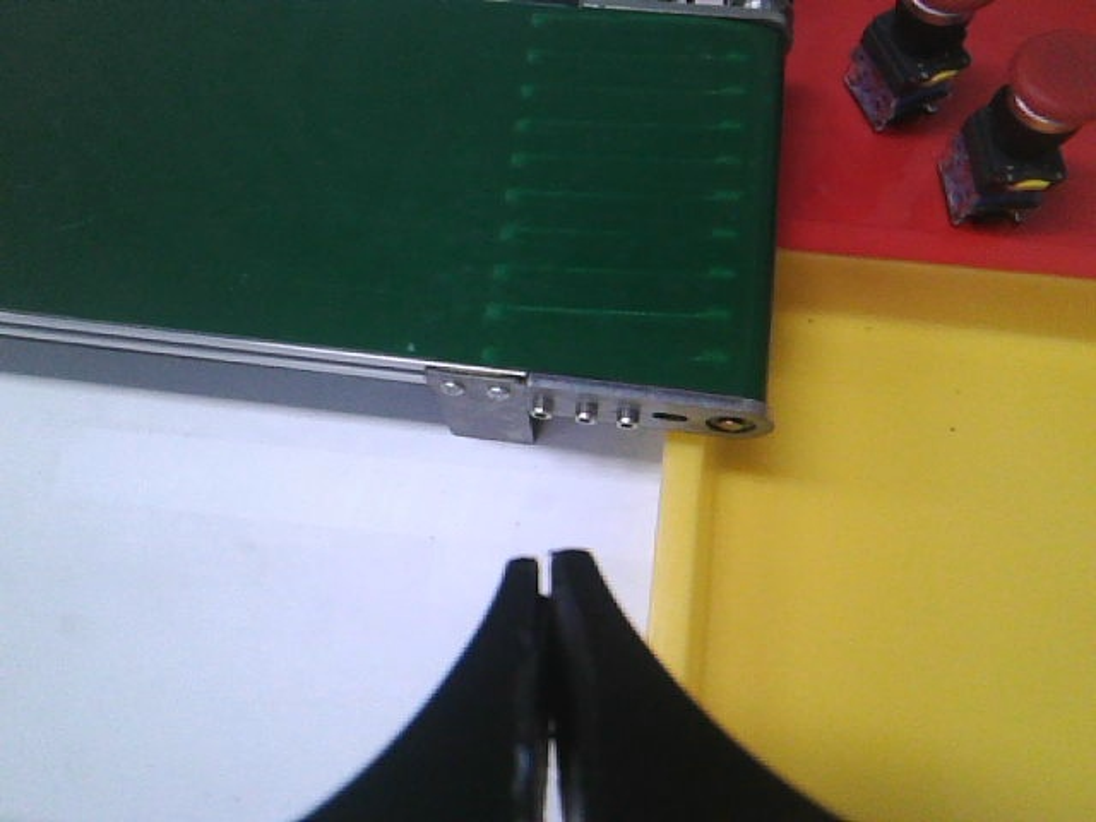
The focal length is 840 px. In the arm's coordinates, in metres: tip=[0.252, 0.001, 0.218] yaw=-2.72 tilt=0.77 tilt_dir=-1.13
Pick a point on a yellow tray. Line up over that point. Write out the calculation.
Yellow tray: pixel (891, 583)
Spot straight below the gripper: (574, 705)
Error right in the picture ≈ 0.116 m
Error up in the picture ≈ 0.040 m
Picture right, in the arm's axes = (cos(yaw), sin(yaw)) = (cos(-2.72), sin(-2.72)) = (-0.912, -0.409)
Picture up, in the arm's axes = (-sin(yaw), cos(yaw)) = (0.409, -0.912)
Move = error right × picture right + error up × picture up = 0.116 × (-0.912, -0.409) + 0.040 × (0.409, -0.912) = (-0.089, -0.084) m
Target = tip + move = (0.252, 0.001) + (-0.089, -0.084) = (0.163, -0.083) m
Distance to move = √((-0.089)² + (-0.084)²) = 0.122 m
Lined up already (within 0.02 m)? 0.122 ≥ 0.02, so no
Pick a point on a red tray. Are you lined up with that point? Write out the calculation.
Red tray: pixel (857, 173)
Spot straight below the gripper: (574, 705)
Error right in the picture ≈ 0.129 m
Error up in the picture ≈ 0.215 m
Picture right, in the arm's axes = (cos(yaw), sin(yaw)) = (cos(-2.72), sin(-2.72)) = (-0.912, -0.409)
Picture up, in the arm's axes = (-sin(yaw), cos(yaw)) = (0.409, -0.912)
Move = error right × picture right + error up × picture up = 0.129 × (-0.912, -0.409) + 0.215 × (0.409, -0.912) = (-0.030, -0.249) m
Target = tip + move = (0.252, 0.001) + (-0.030, -0.249) = (0.222, -0.248) m
Distance to move = √((-0.030)² + (-0.249)²) = 0.251 m
Lined up (within 0.02 m)? 0.251 ≥ 0.02, so no
